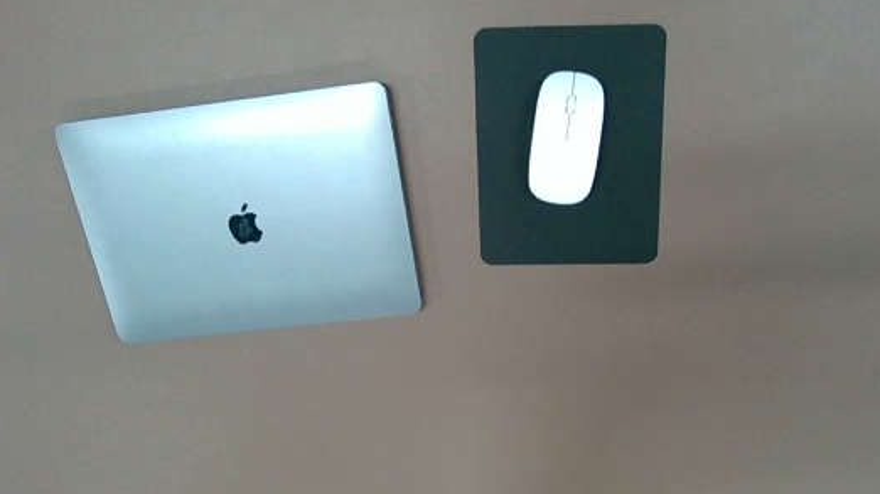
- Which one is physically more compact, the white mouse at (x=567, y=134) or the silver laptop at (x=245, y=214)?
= white mouse
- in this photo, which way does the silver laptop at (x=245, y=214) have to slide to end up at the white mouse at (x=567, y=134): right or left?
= right
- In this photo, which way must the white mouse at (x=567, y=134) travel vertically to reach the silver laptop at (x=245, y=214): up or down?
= down
